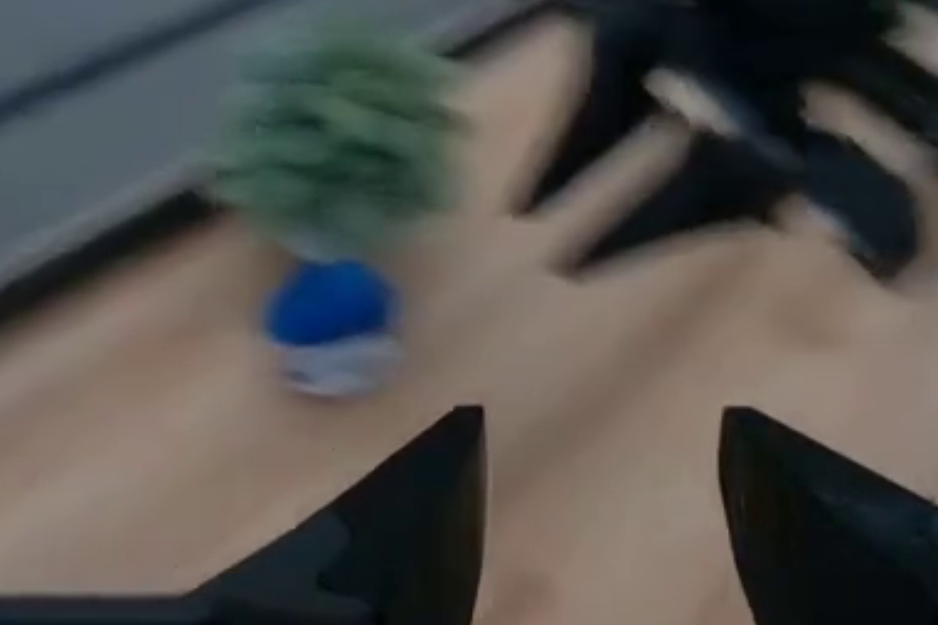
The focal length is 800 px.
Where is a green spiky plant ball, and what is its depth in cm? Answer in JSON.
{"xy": [331, 158], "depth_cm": 41.9}
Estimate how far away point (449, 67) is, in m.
0.461
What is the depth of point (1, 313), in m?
0.446
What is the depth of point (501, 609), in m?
0.425
